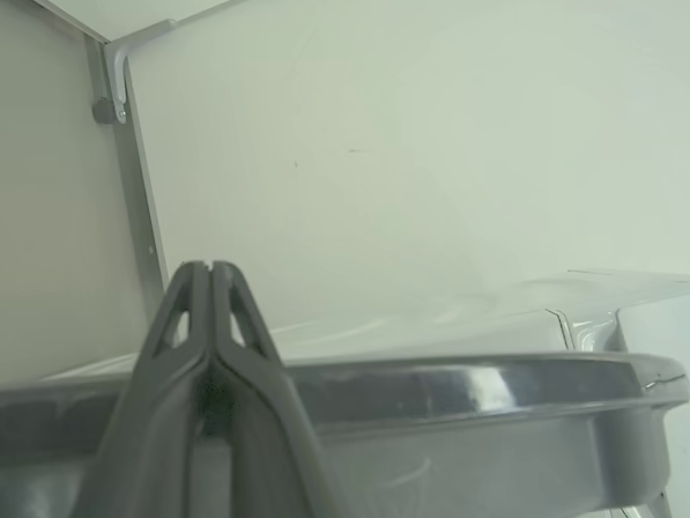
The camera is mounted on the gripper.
<question>From where this photo was taken, how far away is pixel column 409, row 172? Give it in cm.</question>
<answer>105</answer>
<question>Estimate the distance from the camera to pixel column 198, row 162. Give it in cm.</question>
<answer>112</answer>
<question>From where this photo was taken, how far away is pixel column 465, row 282? Give it in cm.</question>
<answer>102</answer>
<question>Estimate how far from the lens pixel column 305, row 306 is. Give it in cm.</question>
<answer>107</answer>
